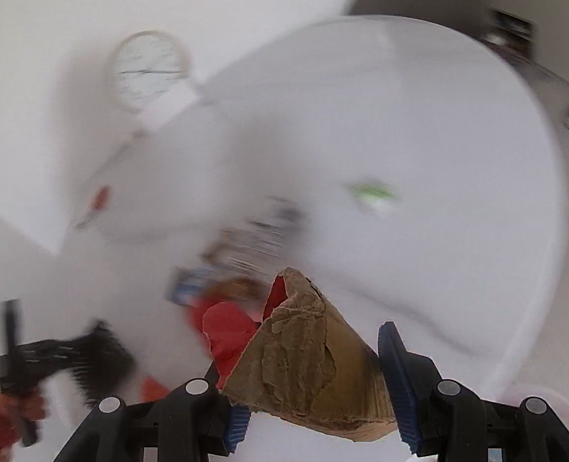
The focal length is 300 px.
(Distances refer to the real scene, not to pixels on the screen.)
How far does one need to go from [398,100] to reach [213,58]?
2.016 feet

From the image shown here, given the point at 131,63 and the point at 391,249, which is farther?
the point at 131,63

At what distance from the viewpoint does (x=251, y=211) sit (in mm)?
435

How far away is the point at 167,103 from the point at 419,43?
659 millimetres

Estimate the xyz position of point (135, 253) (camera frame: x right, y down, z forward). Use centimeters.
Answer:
(-27.7, 3.6, 51.2)

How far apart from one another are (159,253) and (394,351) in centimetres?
46.1

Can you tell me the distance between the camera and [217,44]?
0.76 m

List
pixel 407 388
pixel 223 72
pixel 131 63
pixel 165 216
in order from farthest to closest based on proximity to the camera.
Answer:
pixel 223 72
pixel 131 63
pixel 165 216
pixel 407 388

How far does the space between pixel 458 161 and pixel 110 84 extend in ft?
2.93

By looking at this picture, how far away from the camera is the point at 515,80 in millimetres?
342

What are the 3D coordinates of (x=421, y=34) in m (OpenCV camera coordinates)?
(0.284, -0.449, 0.517)

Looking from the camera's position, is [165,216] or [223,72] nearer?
[165,216]

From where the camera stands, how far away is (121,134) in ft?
2.78

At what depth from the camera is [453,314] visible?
0.24 m

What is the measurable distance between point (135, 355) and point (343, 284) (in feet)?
1.08

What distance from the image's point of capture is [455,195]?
0.30 meters

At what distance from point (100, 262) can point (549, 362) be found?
50.21 inches

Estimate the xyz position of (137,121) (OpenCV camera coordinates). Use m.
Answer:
(-0.435, -0.322, 0.767)

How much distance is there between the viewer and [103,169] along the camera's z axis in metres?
0.90

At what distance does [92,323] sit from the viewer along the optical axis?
1.607 feet

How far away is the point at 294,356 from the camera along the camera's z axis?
0.270ft

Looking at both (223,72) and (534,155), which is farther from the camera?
(223,72)

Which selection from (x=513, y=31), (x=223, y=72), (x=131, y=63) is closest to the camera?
(x=131, y=63)
